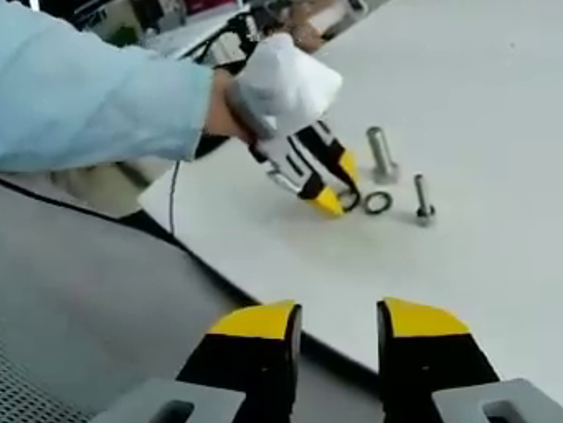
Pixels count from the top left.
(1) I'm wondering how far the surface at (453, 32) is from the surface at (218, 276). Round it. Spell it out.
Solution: sixty-six centimetres
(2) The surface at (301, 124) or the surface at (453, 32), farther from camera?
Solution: the surface at (453, 32)
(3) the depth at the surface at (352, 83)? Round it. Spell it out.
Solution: sixty-one centimetres
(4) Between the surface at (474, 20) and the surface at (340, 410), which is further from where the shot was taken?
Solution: the surface at (474, 20)
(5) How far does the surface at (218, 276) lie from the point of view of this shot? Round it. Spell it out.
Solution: forty-two centimetres
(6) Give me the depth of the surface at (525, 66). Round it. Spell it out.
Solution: forty-three centimetres
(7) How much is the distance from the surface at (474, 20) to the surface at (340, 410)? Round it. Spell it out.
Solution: eighty centimetres
